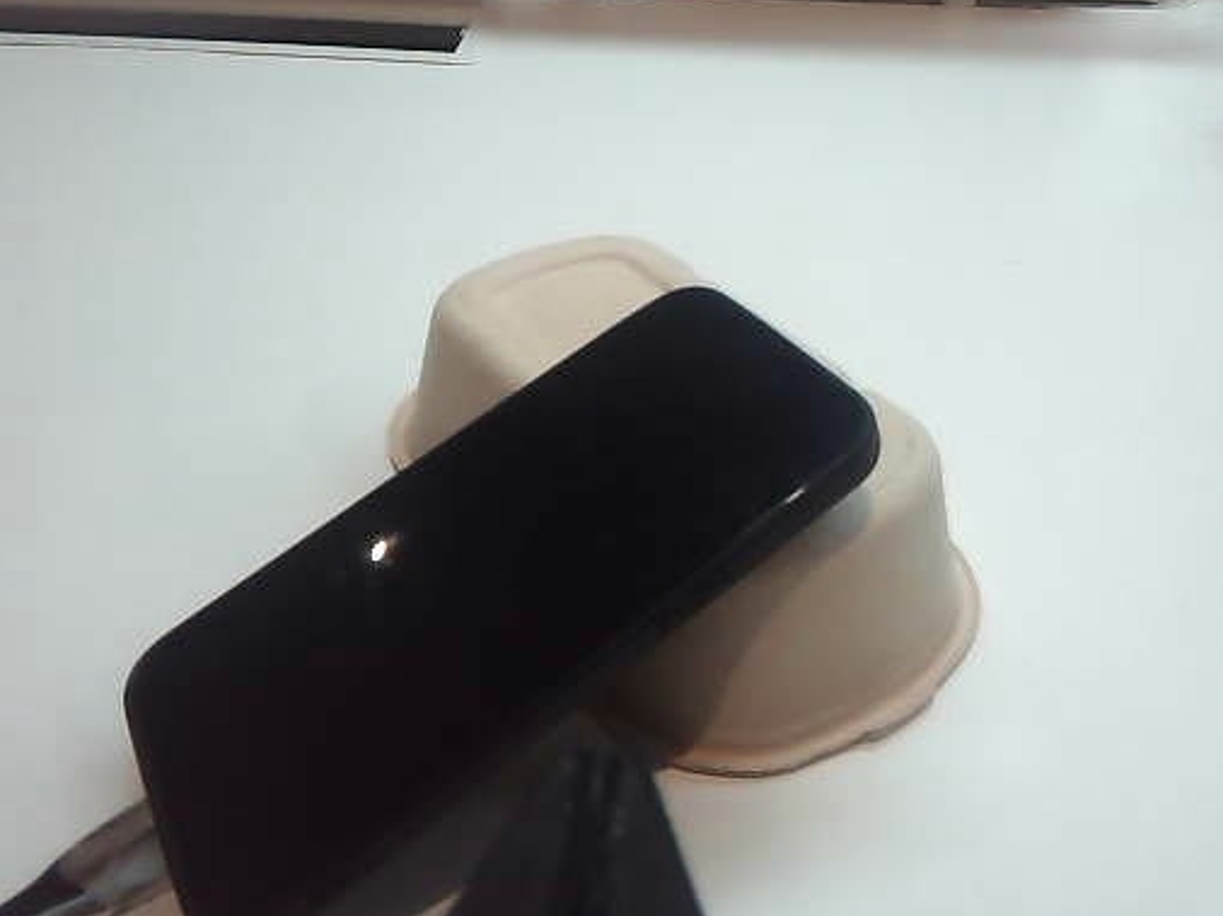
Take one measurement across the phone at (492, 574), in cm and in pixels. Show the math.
Physical size ≈ 15.9 cm
Endpoints: (160, 839), (786, 341)
Apparent size = √((786 - 160)² + (839 - 341)²) = 800 px
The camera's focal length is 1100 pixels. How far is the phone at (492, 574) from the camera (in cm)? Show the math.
Distance from the camera = focal length × physical size / apparent size = 1100 × 15.9 / 800 = 21.9 cm
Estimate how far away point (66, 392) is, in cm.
35.3
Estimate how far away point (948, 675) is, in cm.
27.1
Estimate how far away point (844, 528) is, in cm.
24.4
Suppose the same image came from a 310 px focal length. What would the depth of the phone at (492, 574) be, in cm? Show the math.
Distance from the camera = focal length × physical size / apparent size = 310 × 15.9 / 800 = 6.2 cm
